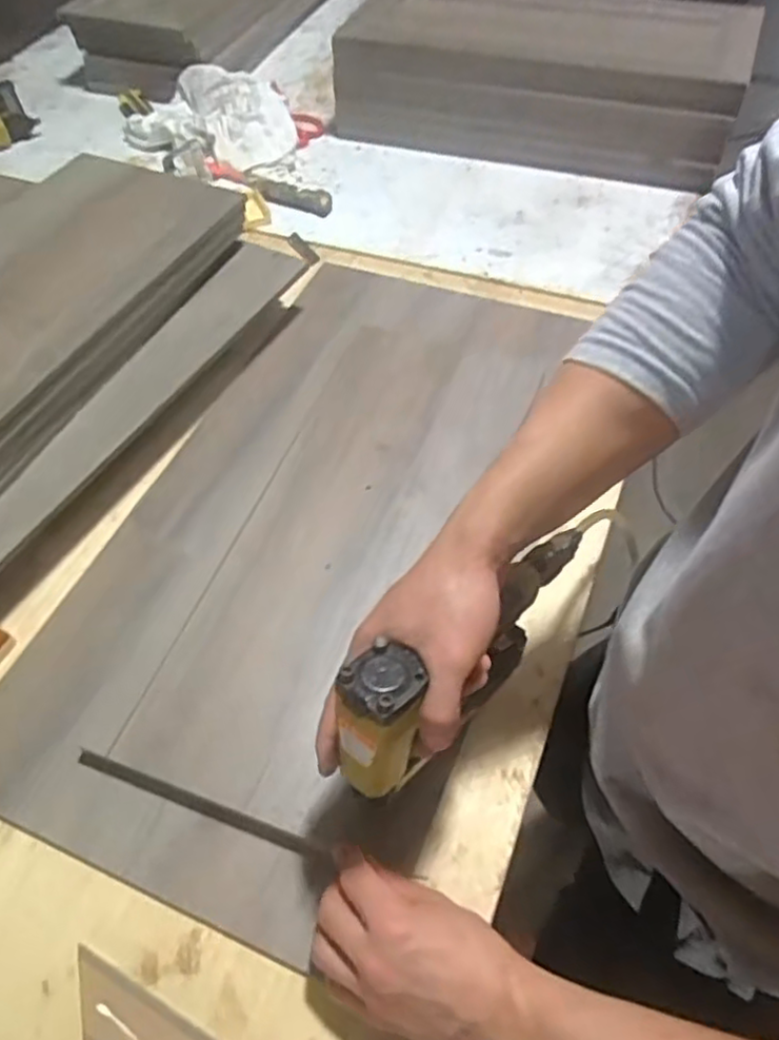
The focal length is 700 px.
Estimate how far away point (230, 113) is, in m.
0.986
